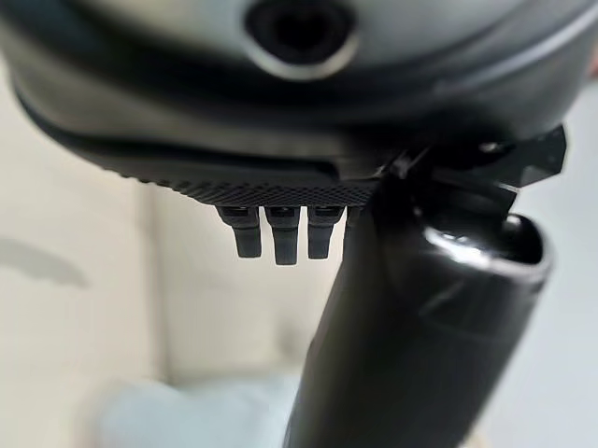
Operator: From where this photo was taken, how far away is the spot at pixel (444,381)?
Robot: 7.2 cm
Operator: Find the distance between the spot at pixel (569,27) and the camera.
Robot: 4.6 cm
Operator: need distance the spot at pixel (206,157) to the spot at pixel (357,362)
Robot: 6.5 cm
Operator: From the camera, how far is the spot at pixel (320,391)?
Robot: 8.8 cm
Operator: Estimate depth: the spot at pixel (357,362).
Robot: 7.7 cm
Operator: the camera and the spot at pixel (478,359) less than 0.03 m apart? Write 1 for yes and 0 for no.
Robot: 0
